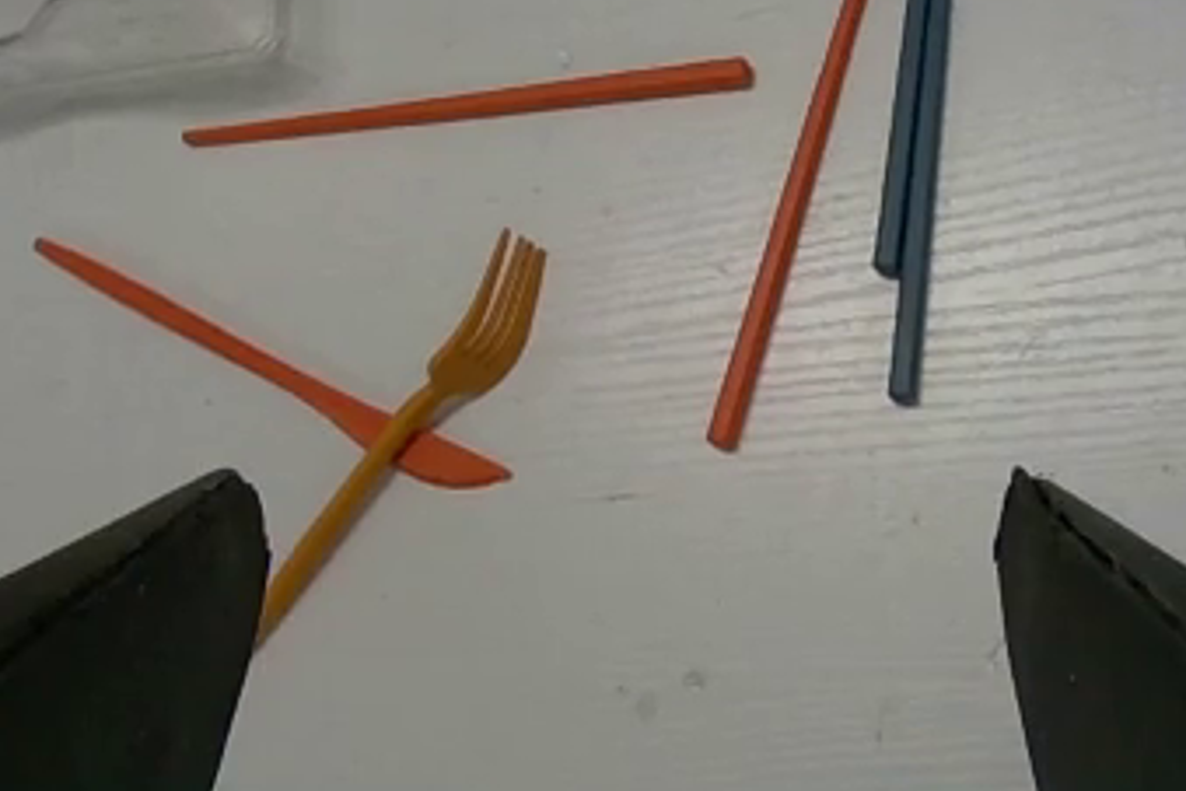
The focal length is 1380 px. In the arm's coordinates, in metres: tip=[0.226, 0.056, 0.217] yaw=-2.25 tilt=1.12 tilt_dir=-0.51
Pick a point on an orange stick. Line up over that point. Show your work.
Orange stick: pixel (729, 421)
Spot straight below the gripper: (934, 582)
Gap right in the picture: about -0.052 m
Gap up in the picture: about 0.042 m
Picture right, in the arm's axes = (cos(yaw), sin(yaw)) = (cos(-2.25), sin(-2.25)) = (-0.628, -0.778)
Picture up, in the arm's axes = (-sin(yaw), cos(yaw)) = (0.778, -0.628)
Move = gap right * picture right + gap up * picture up = -0.052 * (-0.628, -0.778) + 0.042 * (0.778, -0.628) = (0.065, 0.014) m
Goal = tip + move = (0.226, 0.056) + (0.065, 0.014) = (0.291, 0.070) m
Length of the move = sqrt(0.065^2 + 0.014^2) = 0.066 m
Lined up to begin with (within 0.02 m)? 0.066 >= 0.02, so no
